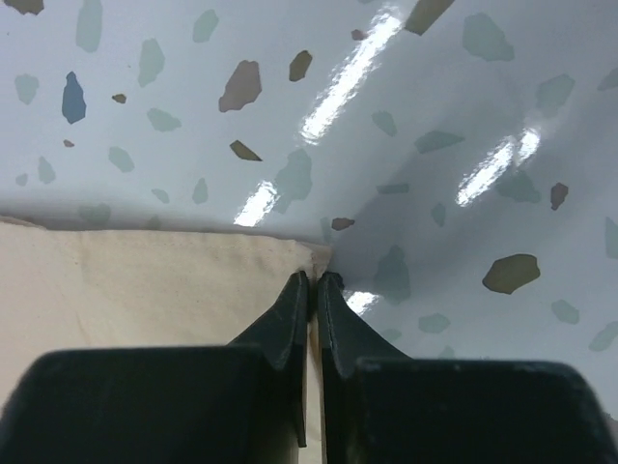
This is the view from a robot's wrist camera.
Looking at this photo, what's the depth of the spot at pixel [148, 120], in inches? It's 5.7 in away.
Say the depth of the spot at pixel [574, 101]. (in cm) Roughly 11.0 cm from the viewpoint.
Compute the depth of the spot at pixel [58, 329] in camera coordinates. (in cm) I'd say 19.8 cm.
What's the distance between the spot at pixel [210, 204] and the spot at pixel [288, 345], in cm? About 8.8 cm apart.
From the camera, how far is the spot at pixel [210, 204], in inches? 6.0 in.
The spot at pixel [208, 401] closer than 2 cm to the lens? Nope
